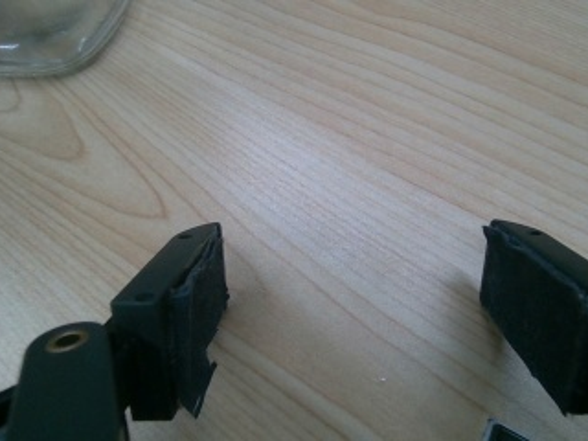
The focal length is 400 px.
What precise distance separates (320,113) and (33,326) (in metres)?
0.108

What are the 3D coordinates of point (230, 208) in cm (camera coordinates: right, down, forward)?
(-1.9, -0.4, 12.5)

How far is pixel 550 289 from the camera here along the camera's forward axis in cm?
6.6

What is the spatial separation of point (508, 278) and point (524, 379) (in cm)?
3.6

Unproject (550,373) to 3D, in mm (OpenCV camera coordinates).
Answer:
(45, 27, 67)

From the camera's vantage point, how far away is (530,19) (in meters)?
0.161

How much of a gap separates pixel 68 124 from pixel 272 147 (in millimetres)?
74

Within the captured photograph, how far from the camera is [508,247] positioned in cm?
7.9

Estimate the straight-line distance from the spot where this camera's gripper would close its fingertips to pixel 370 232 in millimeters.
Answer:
10

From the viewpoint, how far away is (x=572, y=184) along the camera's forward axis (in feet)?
0.396

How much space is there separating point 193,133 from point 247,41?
5.1 cm

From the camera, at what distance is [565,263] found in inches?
2.62

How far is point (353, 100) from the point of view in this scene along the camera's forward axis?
144 millimetres

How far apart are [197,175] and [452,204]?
0.082 m

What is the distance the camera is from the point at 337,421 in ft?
0.309

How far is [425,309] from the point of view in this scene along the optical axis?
10.6 centimetres

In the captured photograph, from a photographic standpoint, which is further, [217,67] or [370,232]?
[217,67]

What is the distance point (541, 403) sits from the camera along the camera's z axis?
93 mm

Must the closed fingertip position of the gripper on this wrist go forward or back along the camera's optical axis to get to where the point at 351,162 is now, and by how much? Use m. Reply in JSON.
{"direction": "forward", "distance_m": 0.019}

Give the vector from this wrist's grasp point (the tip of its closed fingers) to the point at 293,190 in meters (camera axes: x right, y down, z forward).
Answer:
(-0.017, -0.016, 0.015)

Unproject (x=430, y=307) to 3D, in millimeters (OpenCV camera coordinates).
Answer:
(37, 24, 106)

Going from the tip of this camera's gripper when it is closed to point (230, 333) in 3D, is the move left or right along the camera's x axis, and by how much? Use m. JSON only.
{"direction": "left", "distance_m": 0.033}

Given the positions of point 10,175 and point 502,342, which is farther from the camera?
point 10,175

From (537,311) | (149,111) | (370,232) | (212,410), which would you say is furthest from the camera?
(149,111)

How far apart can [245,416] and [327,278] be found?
0.040 metres

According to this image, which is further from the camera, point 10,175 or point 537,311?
point 10,175

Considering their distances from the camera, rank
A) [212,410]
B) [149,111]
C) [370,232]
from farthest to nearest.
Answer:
[149,111] → [370,232] → [212,410]
